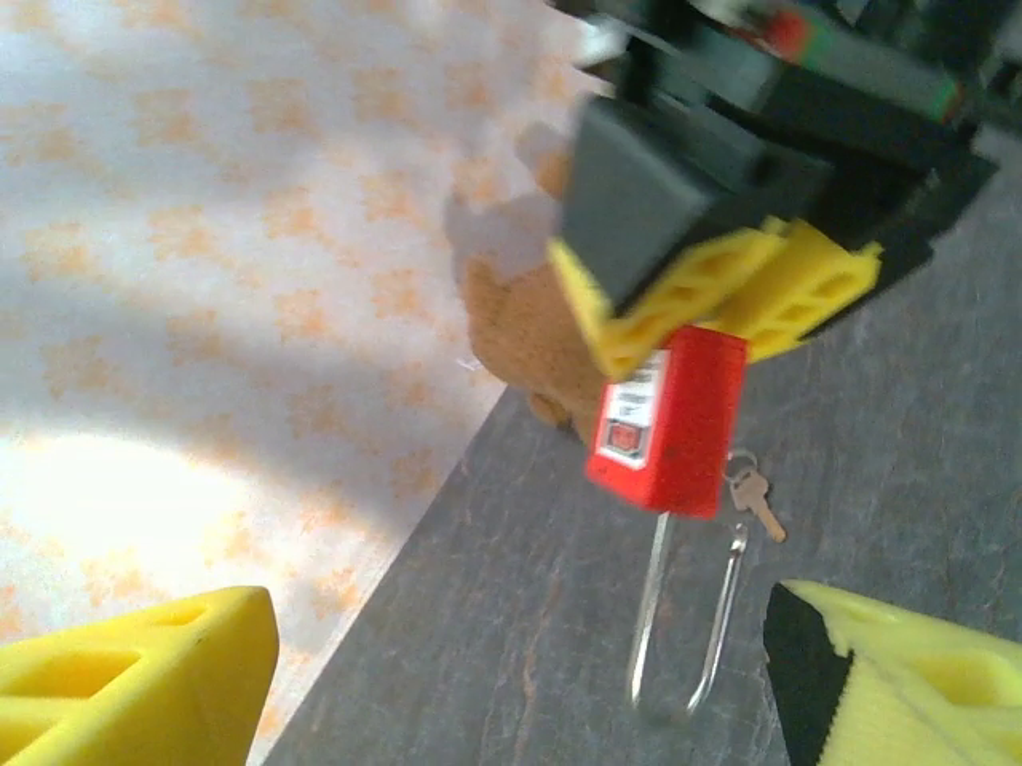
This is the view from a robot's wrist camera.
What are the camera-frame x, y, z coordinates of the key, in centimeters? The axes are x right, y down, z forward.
(14.6, 6.1, 36.8)
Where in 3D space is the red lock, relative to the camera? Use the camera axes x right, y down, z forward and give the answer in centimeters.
(3.7, 1.7, 14.8)
